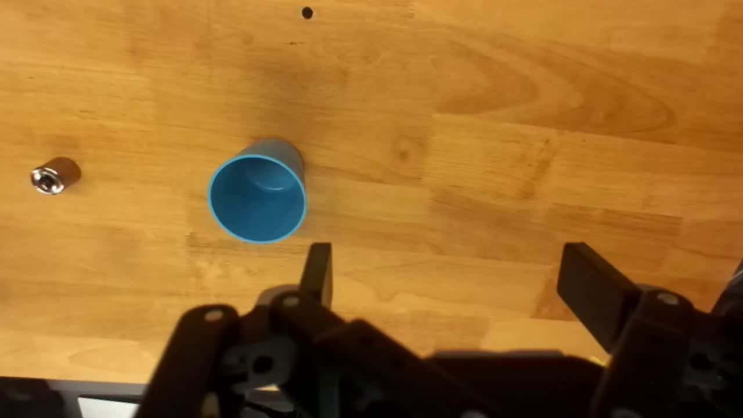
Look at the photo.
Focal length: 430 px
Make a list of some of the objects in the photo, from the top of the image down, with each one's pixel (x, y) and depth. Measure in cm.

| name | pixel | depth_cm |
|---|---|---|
| silver metal socket | [58, 174] | 37.6 |
| blue plastic cup | [258, 195] | 40.7 |

